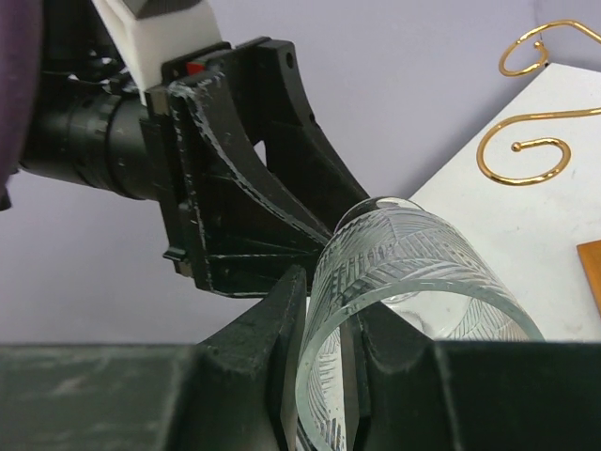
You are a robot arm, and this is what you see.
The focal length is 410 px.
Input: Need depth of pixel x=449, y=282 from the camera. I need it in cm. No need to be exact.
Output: I'd say 10 centimeters.
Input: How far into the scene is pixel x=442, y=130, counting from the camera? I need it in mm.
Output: About 704 millimeters.
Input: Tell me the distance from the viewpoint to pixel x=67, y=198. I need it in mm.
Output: Somewhere near 524 millimeters.
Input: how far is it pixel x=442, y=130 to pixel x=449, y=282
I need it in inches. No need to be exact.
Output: I'd say 26 inches.
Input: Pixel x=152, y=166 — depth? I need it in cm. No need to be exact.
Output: Roughly 18 centimeters.
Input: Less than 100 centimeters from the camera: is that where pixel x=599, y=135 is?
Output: yes
